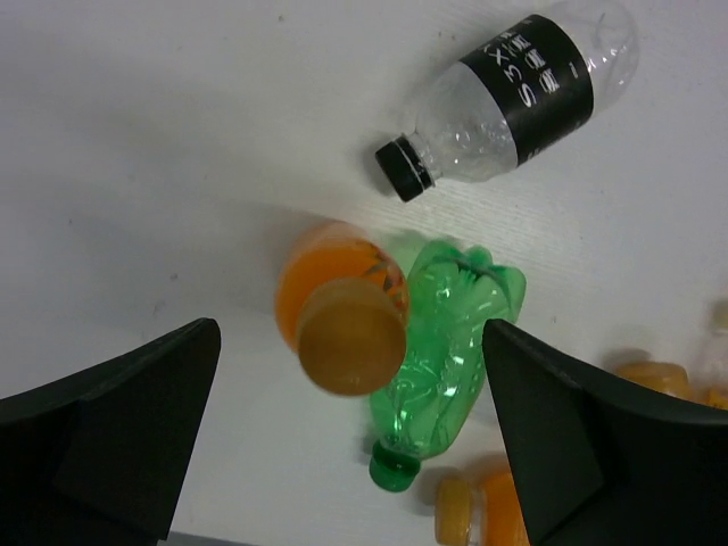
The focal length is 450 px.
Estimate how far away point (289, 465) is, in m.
0.289
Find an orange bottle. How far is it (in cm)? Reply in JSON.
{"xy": [481, 514], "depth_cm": 27.2}
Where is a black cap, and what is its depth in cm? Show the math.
Position in the image: (398, 158)
Edge pixels: (388, 143), (419, 193)
Size in the image = sqrt((419 - 388)**2 + (193 - 143)**2) = 59 px
Real size ~ 3.0 cm
Depth = focal length * real size / size in the image = 450 * 3.0 / 59 = 22.9 cm
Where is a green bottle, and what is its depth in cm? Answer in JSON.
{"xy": [458, 290], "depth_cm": 22.0}
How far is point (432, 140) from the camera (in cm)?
21.9
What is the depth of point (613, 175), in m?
0.271
